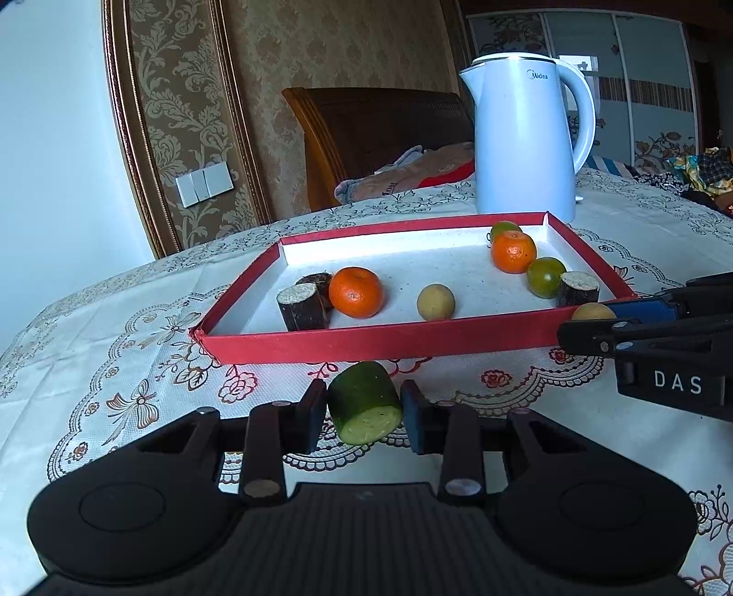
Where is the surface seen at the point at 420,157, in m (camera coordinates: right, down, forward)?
(0.269, -0.698, 1.505)

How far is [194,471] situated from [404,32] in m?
2.380

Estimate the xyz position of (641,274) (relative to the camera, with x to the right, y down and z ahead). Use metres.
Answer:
(0.272, -0.029, 0.254)

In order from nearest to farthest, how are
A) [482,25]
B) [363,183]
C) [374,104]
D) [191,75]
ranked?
[191,75], [363,183], [374,104], [482,25]

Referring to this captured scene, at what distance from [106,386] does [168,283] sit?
0.758 feet

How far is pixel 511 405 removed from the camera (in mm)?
175

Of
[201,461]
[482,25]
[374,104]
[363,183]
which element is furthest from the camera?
[482,25]

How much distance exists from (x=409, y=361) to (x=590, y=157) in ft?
7.589

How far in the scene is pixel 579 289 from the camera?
0.661ft

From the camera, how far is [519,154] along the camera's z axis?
372 mm

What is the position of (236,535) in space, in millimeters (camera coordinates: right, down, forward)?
(-22, 39, 46)

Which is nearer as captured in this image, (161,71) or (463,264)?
(463,264)

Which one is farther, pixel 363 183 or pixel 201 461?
pixel 363 183

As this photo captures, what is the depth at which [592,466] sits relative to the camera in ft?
0.189

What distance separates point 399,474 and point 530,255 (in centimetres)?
22.2

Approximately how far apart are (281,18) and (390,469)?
4.883 feet

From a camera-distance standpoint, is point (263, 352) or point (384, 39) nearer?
point (263, 352)

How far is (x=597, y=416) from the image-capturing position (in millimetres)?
151

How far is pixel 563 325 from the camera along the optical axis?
165 mm

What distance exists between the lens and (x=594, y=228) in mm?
368

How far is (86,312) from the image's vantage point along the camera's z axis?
1.425ft

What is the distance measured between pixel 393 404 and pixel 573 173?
0.441 m

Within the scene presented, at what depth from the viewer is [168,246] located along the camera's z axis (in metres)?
0.811
